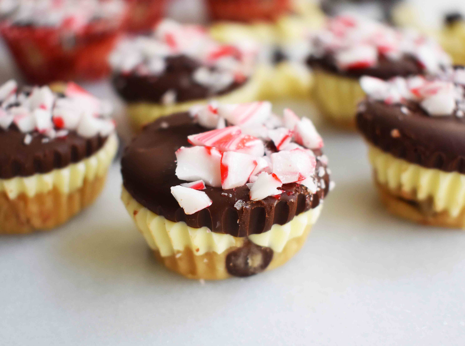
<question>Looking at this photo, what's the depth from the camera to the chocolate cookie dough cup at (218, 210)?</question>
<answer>13.6 cm</answer>
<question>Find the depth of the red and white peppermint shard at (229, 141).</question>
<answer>14.4 cm</answer>
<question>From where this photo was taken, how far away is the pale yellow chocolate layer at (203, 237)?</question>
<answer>14.3 cm</answer>
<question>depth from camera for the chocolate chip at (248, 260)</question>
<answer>14.9 cm</answer>
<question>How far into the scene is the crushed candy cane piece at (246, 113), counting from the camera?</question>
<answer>15.6 cm</answer>
